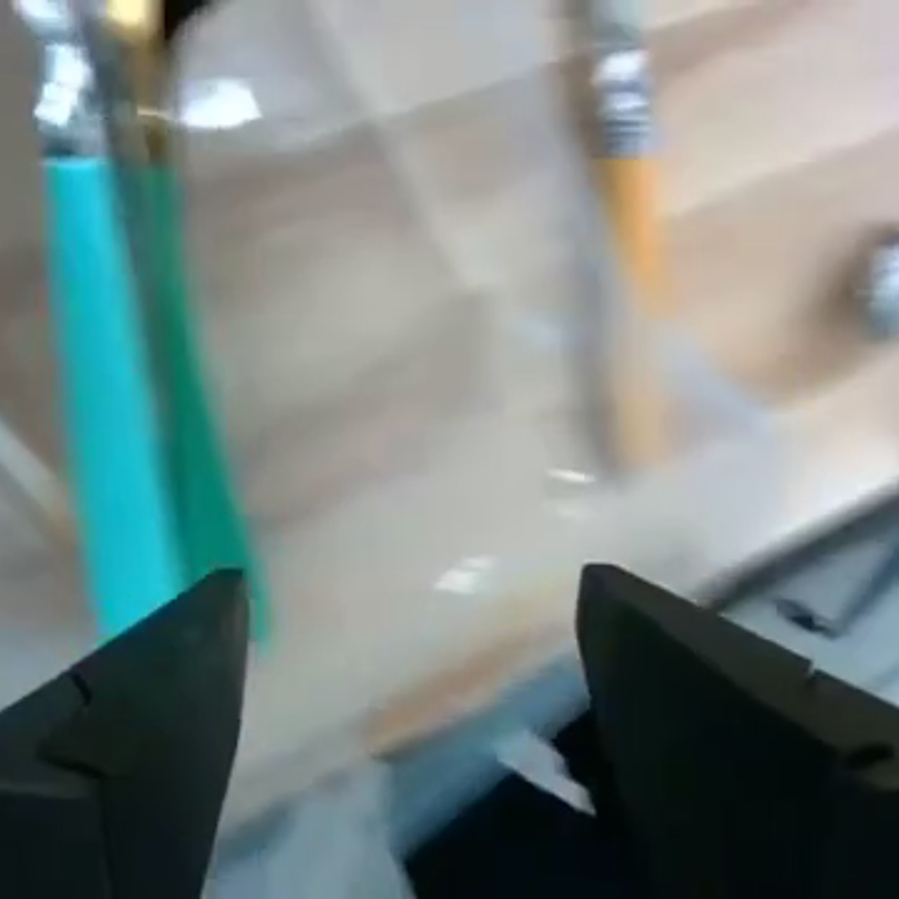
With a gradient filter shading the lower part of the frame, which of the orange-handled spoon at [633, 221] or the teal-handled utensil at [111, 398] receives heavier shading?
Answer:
the teal-handled utensil
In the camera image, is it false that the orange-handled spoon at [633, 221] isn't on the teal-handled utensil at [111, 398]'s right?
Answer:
yes
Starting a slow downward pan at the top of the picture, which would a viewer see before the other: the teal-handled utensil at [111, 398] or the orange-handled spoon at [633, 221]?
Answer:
the orange-handled spoon
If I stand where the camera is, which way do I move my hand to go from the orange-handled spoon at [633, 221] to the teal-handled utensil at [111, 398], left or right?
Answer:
left
